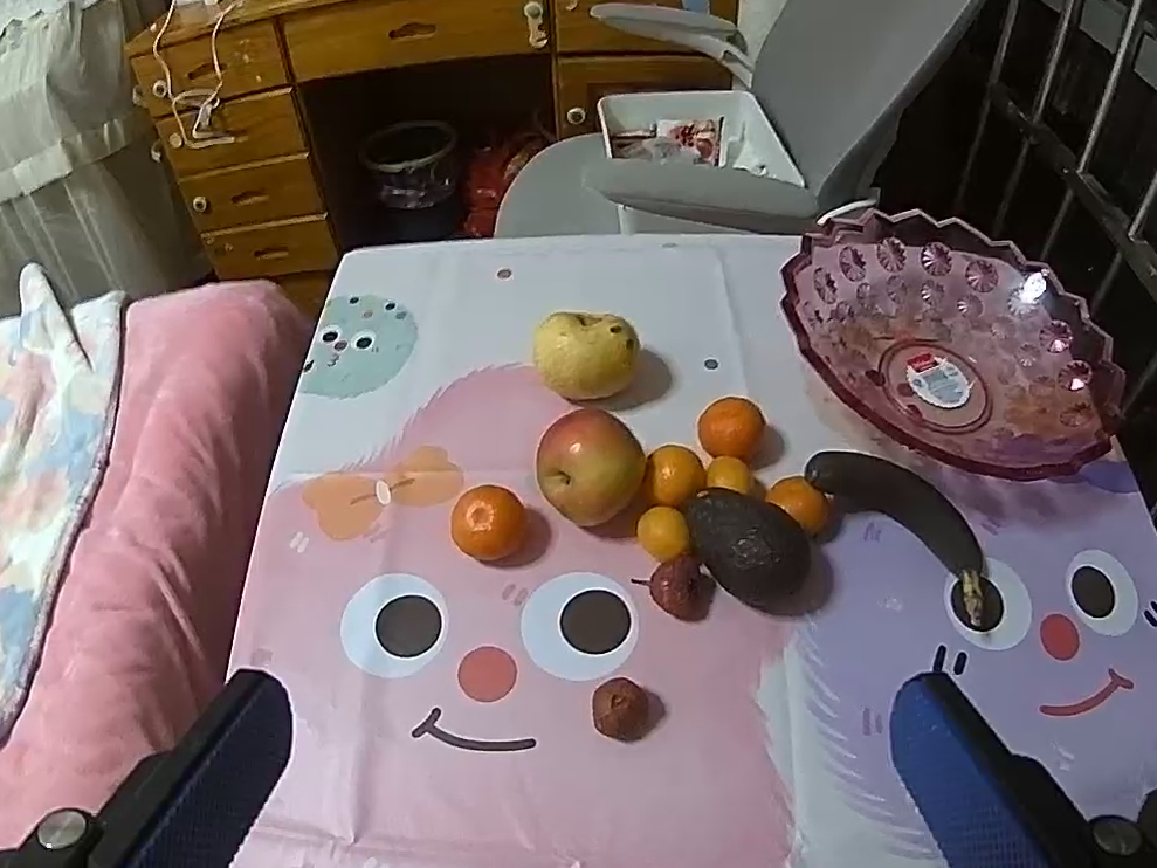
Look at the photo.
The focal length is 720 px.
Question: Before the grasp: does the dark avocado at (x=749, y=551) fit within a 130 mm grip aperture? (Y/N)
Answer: Y.

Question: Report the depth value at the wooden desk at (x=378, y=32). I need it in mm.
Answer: 1095 mm.

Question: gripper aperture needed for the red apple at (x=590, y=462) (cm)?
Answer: 6.8 cm.

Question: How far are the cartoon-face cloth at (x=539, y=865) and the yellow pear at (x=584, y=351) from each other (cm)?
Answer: 32.2 cm.

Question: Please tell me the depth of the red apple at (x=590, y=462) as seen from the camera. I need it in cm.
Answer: 42.4 cm.

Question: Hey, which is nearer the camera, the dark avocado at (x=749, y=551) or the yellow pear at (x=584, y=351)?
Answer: The dark avocado.

